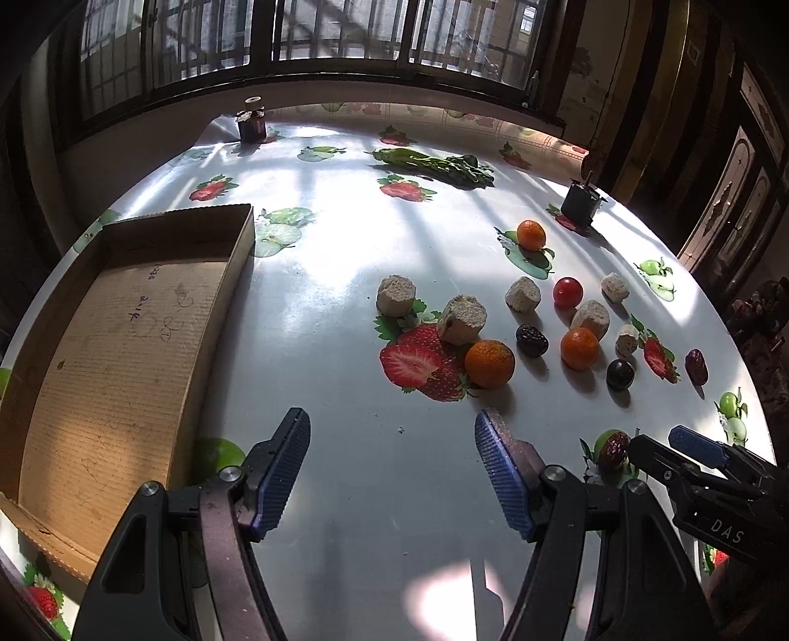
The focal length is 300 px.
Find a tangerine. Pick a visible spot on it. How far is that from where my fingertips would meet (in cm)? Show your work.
Where the fingertips would meet: pixel (392, 411), depth ≈ 13.1 cm
Tangerine: pixel (488, 361), depth ≈ 17.3 cm
Forward = object depth − fingertip depth = 17.3 − 13.1 = 4.2 cm
Right of the fingertips ≈ 5.7 cm
Down from the fingertips ≈ -1.7 cm
Distance = √(forward² + right² + down²) = √(4.2² + 5.7² + (-1.7)²) = 7.3 cm
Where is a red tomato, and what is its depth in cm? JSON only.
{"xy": [568, 292], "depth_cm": 23.7}
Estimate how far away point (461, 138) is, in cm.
53.6
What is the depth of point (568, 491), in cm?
6.4
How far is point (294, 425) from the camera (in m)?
0.10
